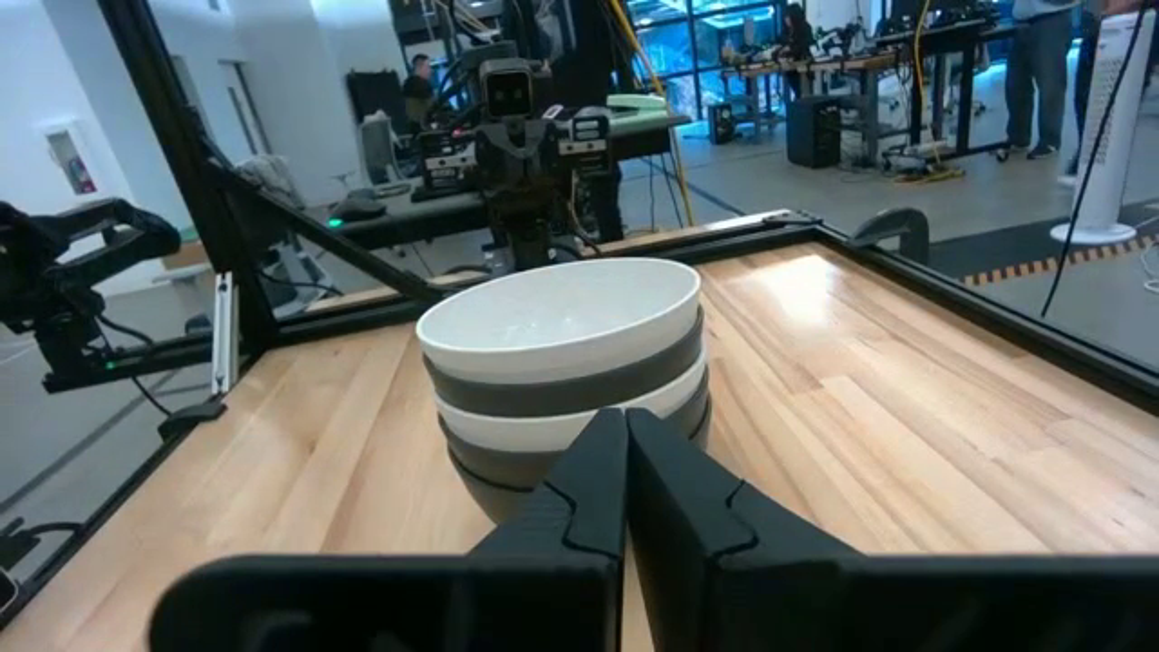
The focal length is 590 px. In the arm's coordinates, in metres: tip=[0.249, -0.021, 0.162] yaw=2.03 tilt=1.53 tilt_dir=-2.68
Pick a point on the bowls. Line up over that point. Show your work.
Bowls: at (564, 354)
Spot straight below the gripper: below the image
Gap right in the image: about -0.023 m
Gap up in the image: about 0.133 m
Image right, in the arm's axes = (cos(yaw), sin(yaw)) = (cos(2.03), sin(2.03)) = (-0.443, 0.896)
Image up, in the arm's axes = (-sin(yaw), cos(yaw)) = (-0.896, -0.443)
Move = gap right * image right + gap up * image up = -0.023 * (-0.443, 0.896) + 0.133 * (-0.896, -0.443) = (-0.109, -0.080) m
Goal = tip + move = (0.249, -0.021) + (-0.109, -0.080) = (0.140, -0.101) m
Length of the move = sqrt((-0.109)^2 + (-0.080)^2) = 0.135 m
Lined up to begin with (within 0.02 m)? 0.135 >= 0.02, so no
